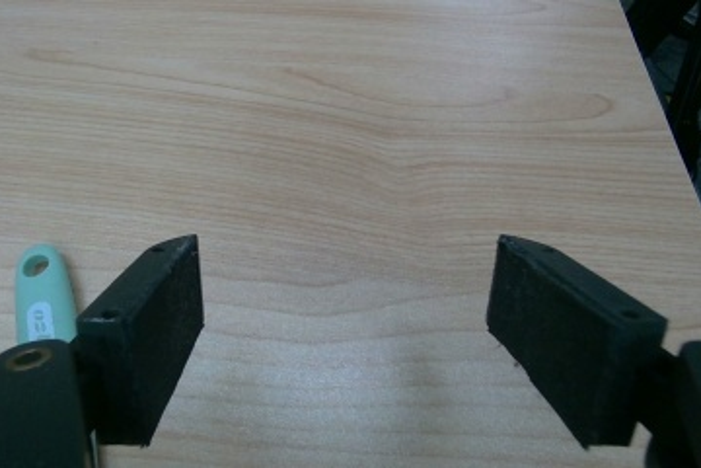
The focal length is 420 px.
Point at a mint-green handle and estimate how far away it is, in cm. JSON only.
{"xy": [45, 307], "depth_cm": 12.5}
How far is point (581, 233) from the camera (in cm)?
14.8
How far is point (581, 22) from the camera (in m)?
0.20
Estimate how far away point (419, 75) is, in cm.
18.4
